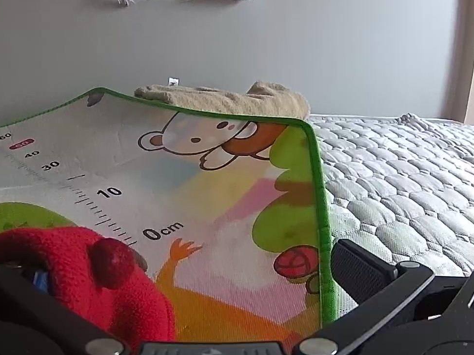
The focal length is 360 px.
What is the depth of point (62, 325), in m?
0.063
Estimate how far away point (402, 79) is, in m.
1.224
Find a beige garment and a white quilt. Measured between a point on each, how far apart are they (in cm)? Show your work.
Beige garment: pixel (267, 98), depth ≈ 84.4 cm
White quilt: pixel (438, 193), depth ≈ 57.1 cm
Gap across the image ≈ 34.8 cm
Depth gap = 84.4 - 57.1 = 27.3 cm
Total distance = sqrt(gap across the image^2 + depth gap^2) = sqrt(34.8^2 + 27.3^2) = 44.2 cm
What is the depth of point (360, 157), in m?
0.714
